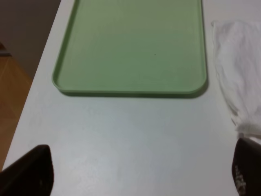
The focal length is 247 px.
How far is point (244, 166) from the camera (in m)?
0.11
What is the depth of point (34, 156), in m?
0.11
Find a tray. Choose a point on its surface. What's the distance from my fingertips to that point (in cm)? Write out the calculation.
Where the fingertips would meet: at (140, 160), depth ≈ 12.4 cm
Tray: at (130, 45), depth ≈ 44.5 cm
Forward = object depth − fingertip depth = 44.5 − 12.4 = 32.1 cm
Right of the fingertips ≈ -0.9 cm
Down from the fingertips ≈ -12.8 cm
Total distance = √(forward² + right² + down²) = √(32.1² + (-0.9)² + (-12.8)²) = 34.6 cm
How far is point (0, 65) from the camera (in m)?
1.63
